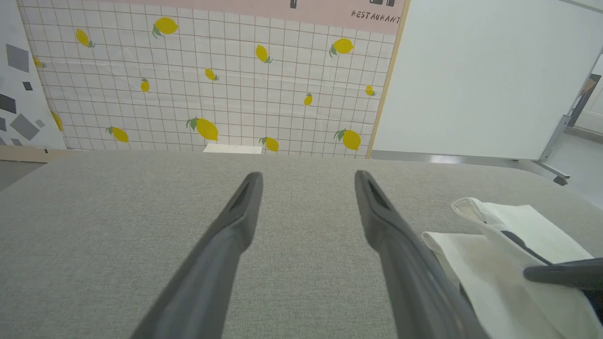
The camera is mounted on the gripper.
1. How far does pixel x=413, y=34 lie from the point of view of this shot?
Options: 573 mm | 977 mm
977 mm
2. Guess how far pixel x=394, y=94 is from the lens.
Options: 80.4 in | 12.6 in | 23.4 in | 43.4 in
43.4 in
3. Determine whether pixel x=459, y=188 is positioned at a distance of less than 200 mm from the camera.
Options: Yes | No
No
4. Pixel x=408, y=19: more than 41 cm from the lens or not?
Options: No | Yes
Yes
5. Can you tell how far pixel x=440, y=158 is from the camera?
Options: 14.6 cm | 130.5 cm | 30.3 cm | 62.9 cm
130.5 cm
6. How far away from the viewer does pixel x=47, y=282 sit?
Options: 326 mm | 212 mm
212 mm
